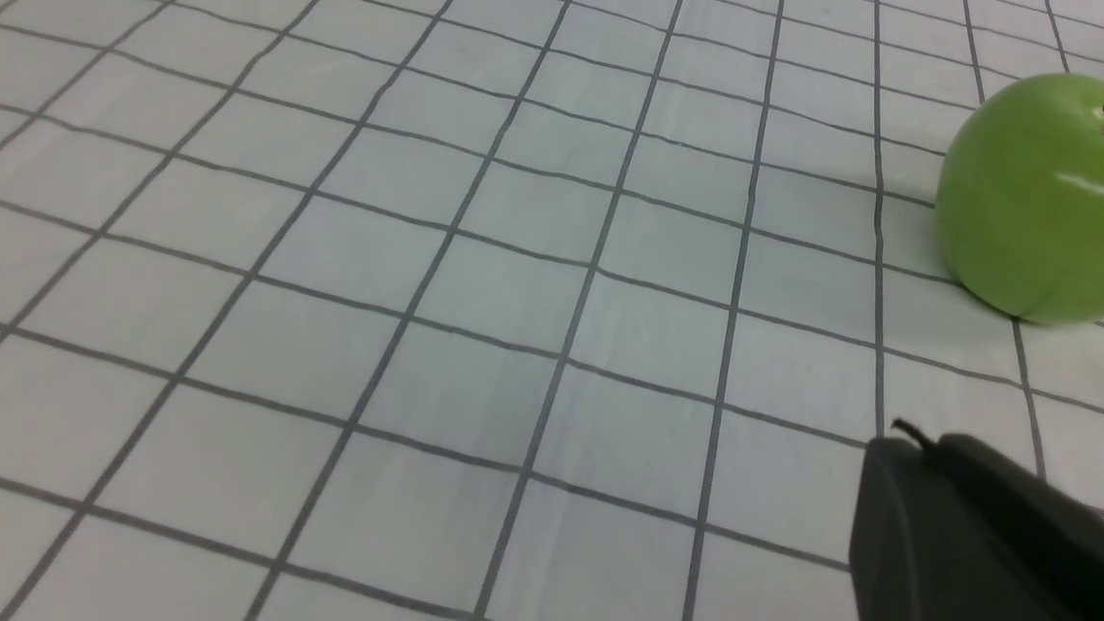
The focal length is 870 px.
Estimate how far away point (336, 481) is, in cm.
21.6
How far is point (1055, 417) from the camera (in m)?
0.27
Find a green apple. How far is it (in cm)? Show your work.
Pixel: (1069, 187)
Endpoints: (1068, 74), (1068, 321)
Span in the image = 321 - 74 = 247 px
Physical span ~ 7.9 cm
Distance = focal length * physical span / span in the image = 870 * 7.9 / 247 = 27.8 cm
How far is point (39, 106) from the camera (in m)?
0.29
